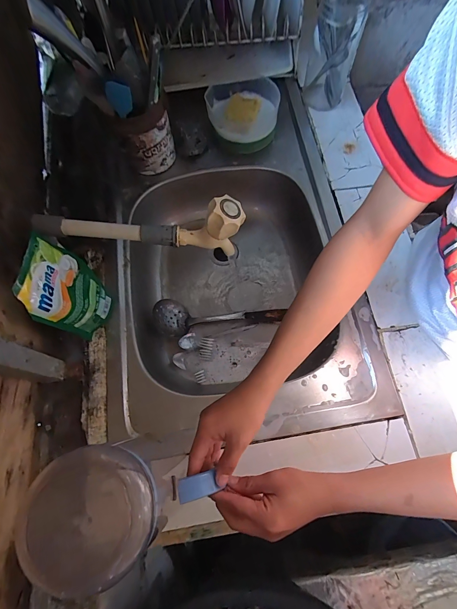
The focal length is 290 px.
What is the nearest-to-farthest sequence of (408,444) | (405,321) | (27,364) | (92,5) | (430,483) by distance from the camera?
(430,483) < (27,364) < (408,444) < (405,321) < (92,5)

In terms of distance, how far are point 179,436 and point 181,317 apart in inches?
10.11

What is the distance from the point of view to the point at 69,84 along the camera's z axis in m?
0.661

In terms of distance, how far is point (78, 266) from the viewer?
0.454 meters

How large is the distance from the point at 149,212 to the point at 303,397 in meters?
0.498

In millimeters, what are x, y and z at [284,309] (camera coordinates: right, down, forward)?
(122, 18, 608)

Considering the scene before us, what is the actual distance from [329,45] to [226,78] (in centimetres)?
22.7

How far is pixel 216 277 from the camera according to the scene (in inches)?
25.70

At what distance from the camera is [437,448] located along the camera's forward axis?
39.7 centimetres

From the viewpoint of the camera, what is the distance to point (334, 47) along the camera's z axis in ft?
1.924

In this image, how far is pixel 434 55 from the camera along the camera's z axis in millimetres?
227

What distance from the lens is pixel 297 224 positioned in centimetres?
68.5

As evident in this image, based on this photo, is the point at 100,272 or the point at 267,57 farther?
the point at 267,57

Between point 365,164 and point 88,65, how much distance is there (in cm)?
51.7

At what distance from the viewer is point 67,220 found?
1.406 ft

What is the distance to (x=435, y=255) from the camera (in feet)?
1.443

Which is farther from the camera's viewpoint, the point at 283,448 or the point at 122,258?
the point at 122,258

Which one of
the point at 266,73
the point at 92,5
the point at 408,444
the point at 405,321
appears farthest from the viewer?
the point at 266,73

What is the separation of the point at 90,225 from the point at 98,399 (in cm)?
27.0

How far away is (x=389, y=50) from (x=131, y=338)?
112.7 cm

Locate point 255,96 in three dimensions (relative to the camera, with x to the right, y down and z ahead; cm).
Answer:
(6.2, -43.8, 65.6)

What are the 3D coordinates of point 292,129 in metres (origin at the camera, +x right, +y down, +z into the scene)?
(0.141, -0.365, 0.643)

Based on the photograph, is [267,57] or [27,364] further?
[267,57]
